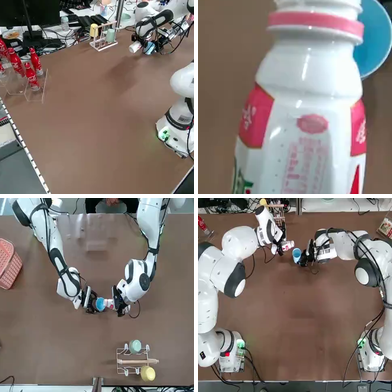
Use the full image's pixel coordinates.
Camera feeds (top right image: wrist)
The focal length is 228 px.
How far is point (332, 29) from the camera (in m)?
0.086
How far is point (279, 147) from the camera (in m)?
0.085
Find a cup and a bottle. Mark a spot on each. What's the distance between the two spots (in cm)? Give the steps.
Cup: at (376, 33), depth ≈ 18.1 cm
Bottle: at (308, 144), depth ≈ 8.5 cm
Difference across the image ≈ 9.3 cm
Depth difference = 18.1 - 8.5 = 9.6 cm
Straight-line distance = sqrt(difference across the image^2 + depth difference^2) = sqrt(9.3^2 + 9.6^2) = 13.4 cm
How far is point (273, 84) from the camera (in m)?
0.088
